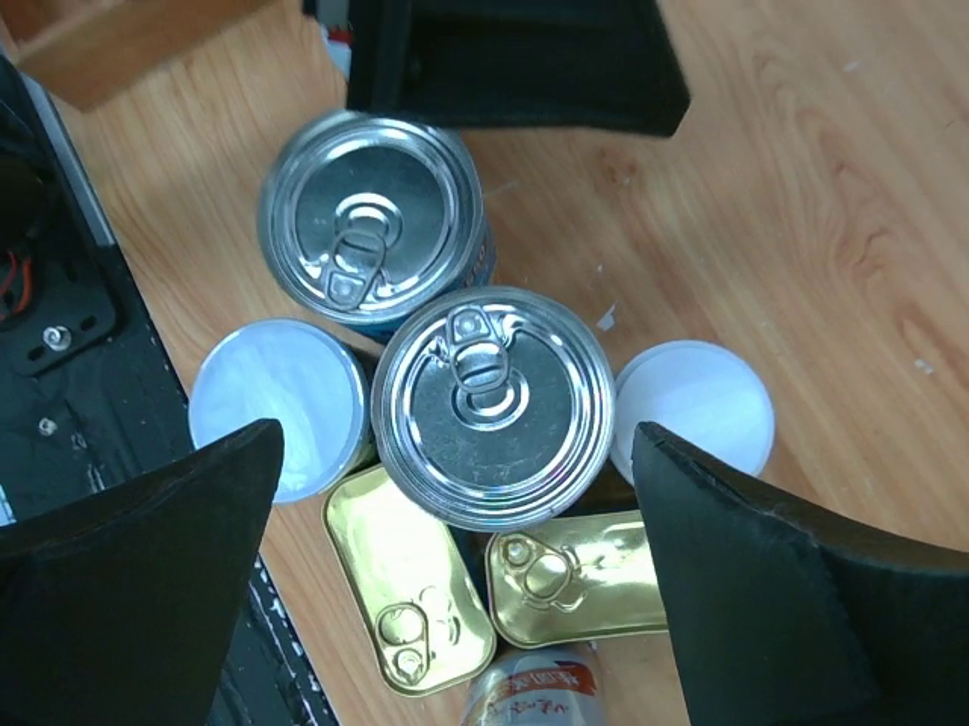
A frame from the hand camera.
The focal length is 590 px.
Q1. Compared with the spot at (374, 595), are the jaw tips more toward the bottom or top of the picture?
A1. The jaw tips are closer to the top edge than the spot at (374, 595).

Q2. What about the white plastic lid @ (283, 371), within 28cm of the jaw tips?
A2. Yes.

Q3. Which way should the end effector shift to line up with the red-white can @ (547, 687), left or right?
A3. Right, as far as I can tell.

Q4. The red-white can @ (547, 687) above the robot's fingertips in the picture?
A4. No.

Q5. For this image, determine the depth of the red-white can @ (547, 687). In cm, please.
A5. Depth: 21.5cm.

